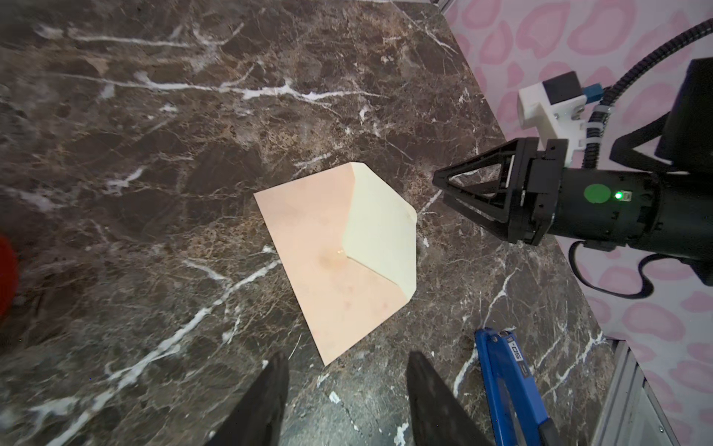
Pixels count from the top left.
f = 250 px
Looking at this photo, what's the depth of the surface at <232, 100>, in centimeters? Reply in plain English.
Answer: The surface at <232, 100> lies at roughly 24.8 centimeters from the camera.
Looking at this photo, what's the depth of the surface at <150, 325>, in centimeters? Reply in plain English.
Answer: The surface at <150, 325> lies at roughly 18.0 centimeters from the camera.
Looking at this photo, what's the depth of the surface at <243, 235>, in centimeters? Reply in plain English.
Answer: The surface at <243, 235> lies at roughly 22.2 centimeters from the camera.
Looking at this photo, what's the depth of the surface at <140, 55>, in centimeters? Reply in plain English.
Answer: The surface at <140, 55> lies at roughly 22.1 centimeters from the camera.
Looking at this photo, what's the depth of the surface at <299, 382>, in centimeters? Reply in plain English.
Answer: The surface at <299, 382> lies at roughly 21.3 centimeters from the camera.
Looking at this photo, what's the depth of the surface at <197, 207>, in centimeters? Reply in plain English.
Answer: The surface at <197, 207> lies at roughly 21.1 centimeters from the camera.
